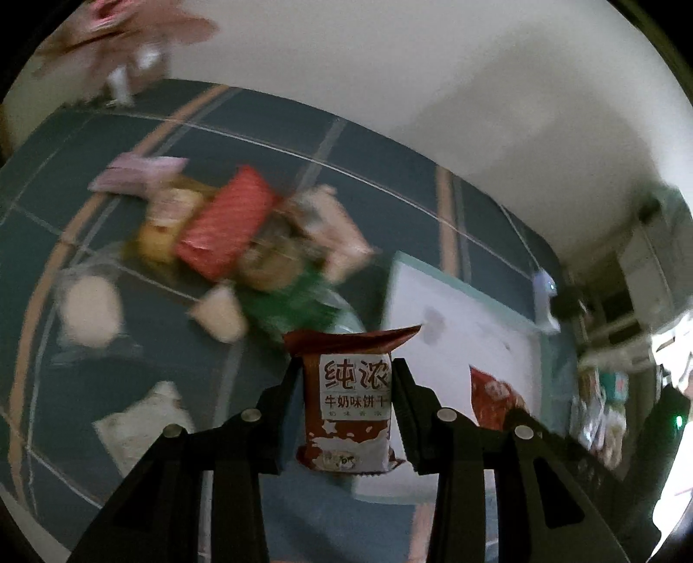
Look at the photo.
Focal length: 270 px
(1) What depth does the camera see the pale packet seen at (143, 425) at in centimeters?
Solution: 13cm.
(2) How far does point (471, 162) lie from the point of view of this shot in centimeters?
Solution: 42cm.
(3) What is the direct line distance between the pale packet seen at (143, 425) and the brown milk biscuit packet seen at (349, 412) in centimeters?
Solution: 16cm.
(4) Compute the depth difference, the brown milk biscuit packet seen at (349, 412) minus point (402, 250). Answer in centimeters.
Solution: -20cm.
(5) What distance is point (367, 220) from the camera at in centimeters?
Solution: 31cm.
